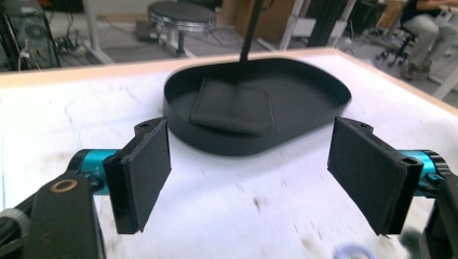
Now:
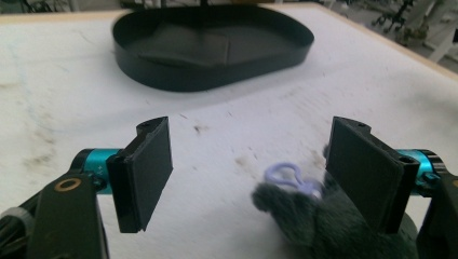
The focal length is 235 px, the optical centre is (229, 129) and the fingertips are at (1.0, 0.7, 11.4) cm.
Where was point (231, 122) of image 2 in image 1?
[288, 193]
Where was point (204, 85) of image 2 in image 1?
[254, 149]
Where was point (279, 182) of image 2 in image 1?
out of view
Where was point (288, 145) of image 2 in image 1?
[350, 220]
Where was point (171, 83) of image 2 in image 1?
[221, 148]
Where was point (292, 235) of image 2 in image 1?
out of view
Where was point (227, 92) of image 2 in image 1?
[277, 156]
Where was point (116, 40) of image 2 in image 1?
[166, 101]
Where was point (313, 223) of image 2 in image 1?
out of view
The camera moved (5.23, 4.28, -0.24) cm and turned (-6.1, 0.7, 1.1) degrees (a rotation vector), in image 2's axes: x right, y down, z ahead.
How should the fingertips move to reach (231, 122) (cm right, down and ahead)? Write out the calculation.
In image 1: (288, 193)
Lens distortion: small
Corrected for the turn = (288, 193) rotated by (6.1, -0.7, -1.1) degrees = (285, 166)
Parallax in x = 285 - 231 = 54 px
Pixels from centre = 285 - 229 = 56 px
Depth = (focal length · move right - pixels from centre · move ahead) / parallax = (235 · 5.23 - 56 · (-0.24)) / 54 = (1229.05 - (-13.44)) / 54 = 1242.49 / 54 = 23.0 cm
Right of the camera = (x - centre x) · depth / focal length = (231 - 229) · 23.0 / 235 = 0.2 cm
Down from the camera = (y - centre y) · depth / focal length = (122 - 129) · 23.0 / 235 = -0.7 cm
Offset = (right, down, depth) - fingertips = (0.2, -0.7, 23.0) - (1.0, 0.7, 11.4) = (-0.8, -1.4, 11.6) cm
Between the fingers? no
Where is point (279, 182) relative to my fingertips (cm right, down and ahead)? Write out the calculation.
In image 1: out of view, so can't triangulate
Estimated depth ≈ 19.3 cm
Right of the camera = (x - centre x) · depth / focal length = (279 - 229) · 19.3 / 235 = 4.1 cm
Down from the camera = (y - centre y) · depth / focal length = (182 - 129) · 19.3 / 235 = 4.4 cm
Offset = (right, down, depth) - fingertips = (4.1, 4.4, 19.3) - (1.0, 0.7, 11.4) = (3.1, 3.7, 7.9) cm
Between the fingers? no
